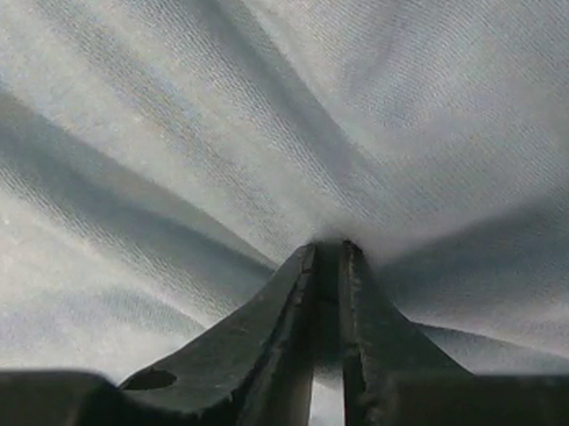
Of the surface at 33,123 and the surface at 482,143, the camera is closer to the surface at 482,143.
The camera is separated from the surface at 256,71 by 12.4 cm.
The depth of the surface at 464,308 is 15.9 cm.
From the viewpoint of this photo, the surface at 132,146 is 14.3 cm away.
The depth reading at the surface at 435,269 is 15.3 cm.
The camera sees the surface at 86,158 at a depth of 14.8 cm.
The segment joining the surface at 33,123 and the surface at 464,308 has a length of 10.9 cm.
